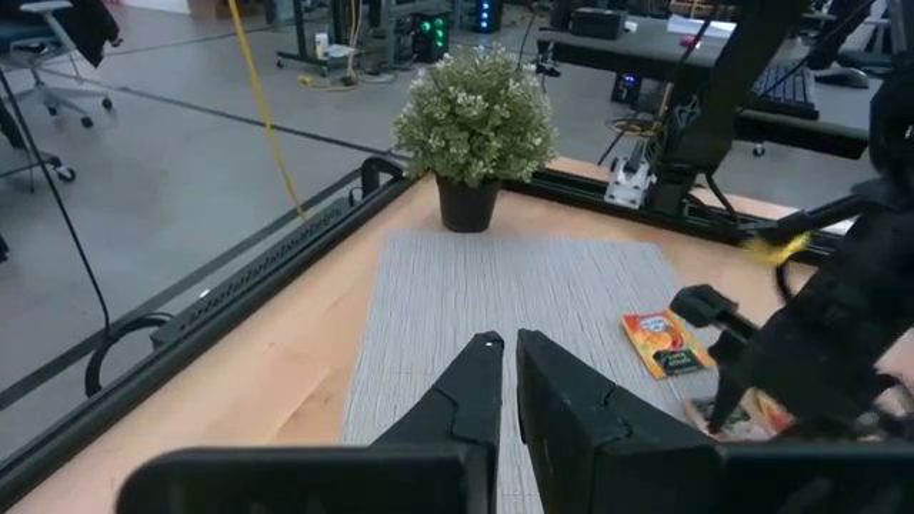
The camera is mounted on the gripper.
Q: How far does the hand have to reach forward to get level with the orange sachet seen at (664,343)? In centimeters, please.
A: 30.8cm.
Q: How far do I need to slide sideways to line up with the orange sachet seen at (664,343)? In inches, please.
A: Right 7.6in.
